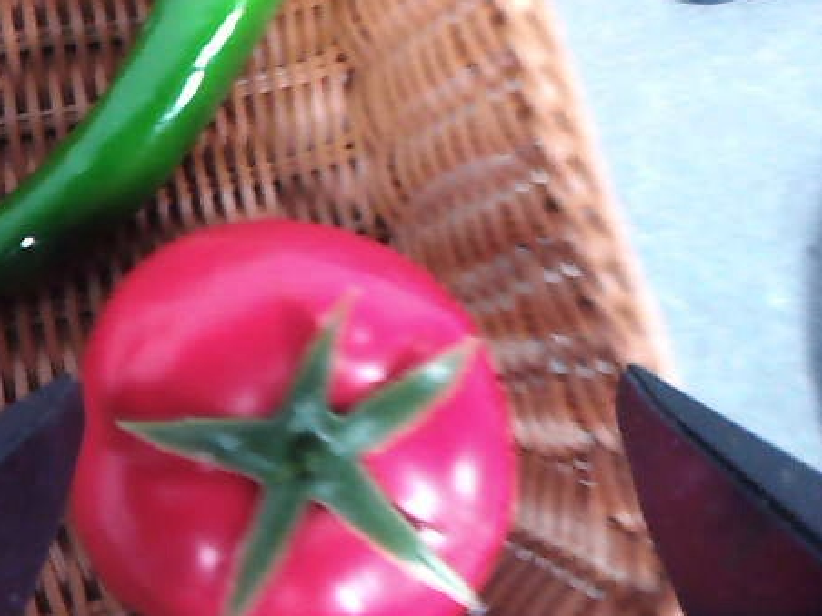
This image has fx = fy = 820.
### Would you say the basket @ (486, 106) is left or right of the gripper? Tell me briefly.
Going by the photo, right.

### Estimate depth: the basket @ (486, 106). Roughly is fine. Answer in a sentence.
The camera is 18 cm from the basket @ (486, 106).

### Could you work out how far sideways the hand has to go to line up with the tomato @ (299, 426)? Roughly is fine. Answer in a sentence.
My estimate is 1 cm to the left.

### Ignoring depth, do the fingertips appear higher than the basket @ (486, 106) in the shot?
No.

